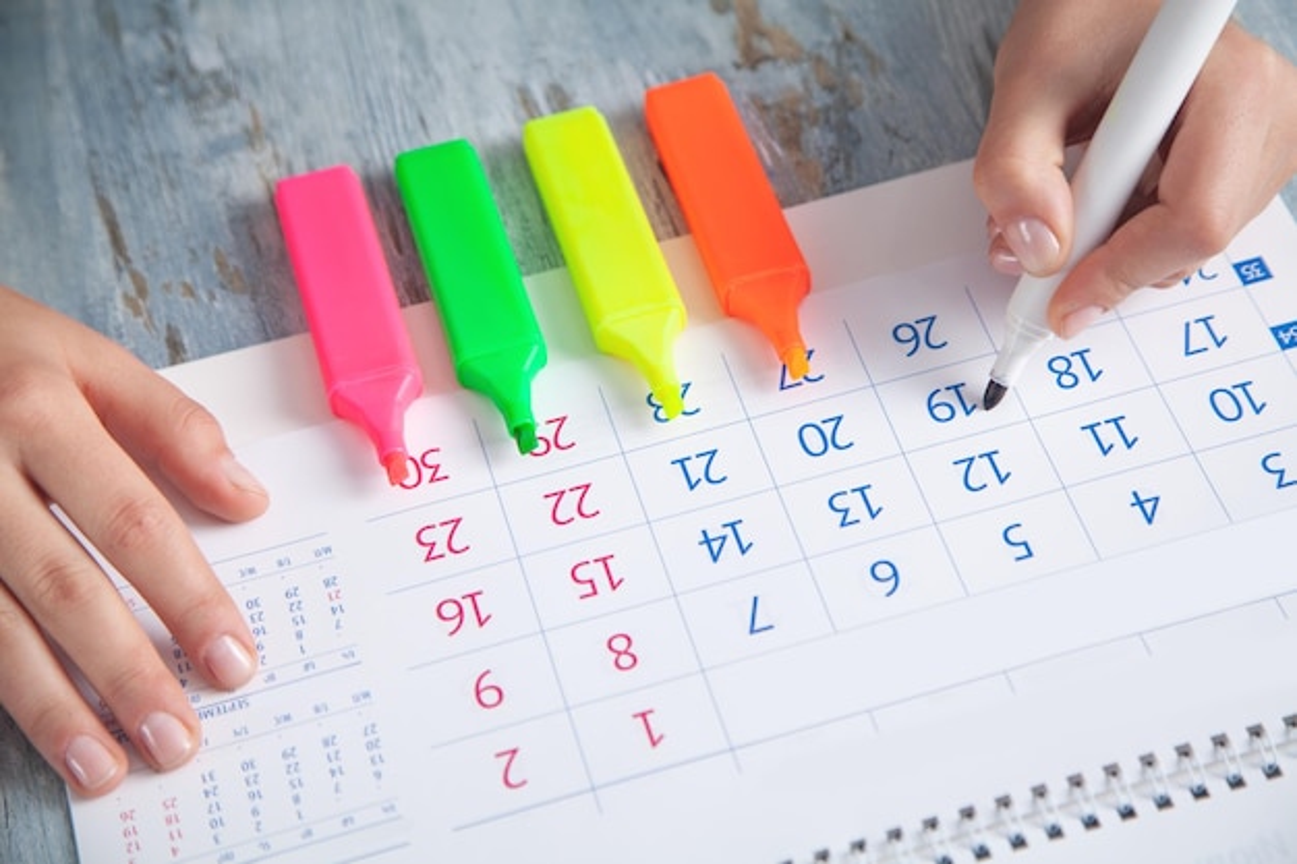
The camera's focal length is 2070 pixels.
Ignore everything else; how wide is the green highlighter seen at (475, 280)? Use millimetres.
~25 millimetres.
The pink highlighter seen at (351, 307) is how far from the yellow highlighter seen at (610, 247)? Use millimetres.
~77 millimetres.
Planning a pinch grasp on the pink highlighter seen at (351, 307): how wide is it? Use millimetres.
~25 millimetres.
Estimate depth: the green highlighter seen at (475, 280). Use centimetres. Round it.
~60 centimetres.
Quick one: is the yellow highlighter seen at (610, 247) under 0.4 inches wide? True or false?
False.
